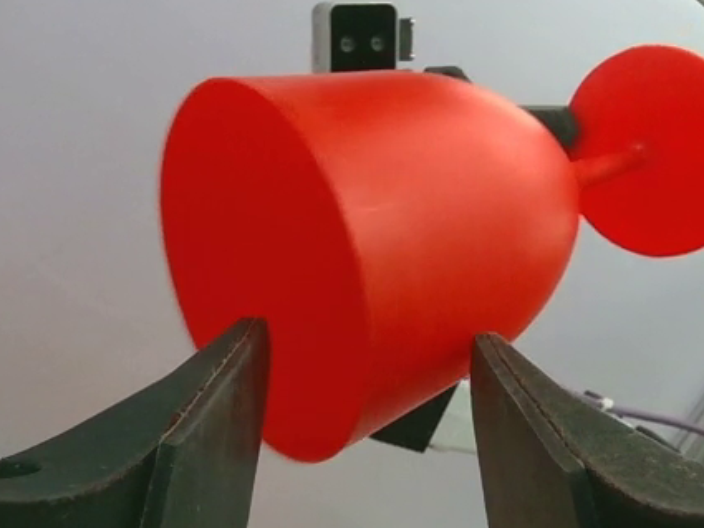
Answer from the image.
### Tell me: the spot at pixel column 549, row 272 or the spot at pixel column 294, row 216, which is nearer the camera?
The spot at pixel column 294, row 216, I think.

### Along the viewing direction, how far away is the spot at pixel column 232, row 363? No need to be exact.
Looks like 0.12 m.

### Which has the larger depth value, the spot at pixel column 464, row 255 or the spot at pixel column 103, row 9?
I think the spot at pixel column 103, row 9.

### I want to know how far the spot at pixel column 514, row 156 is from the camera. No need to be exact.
Somewhere near 0.17 m.

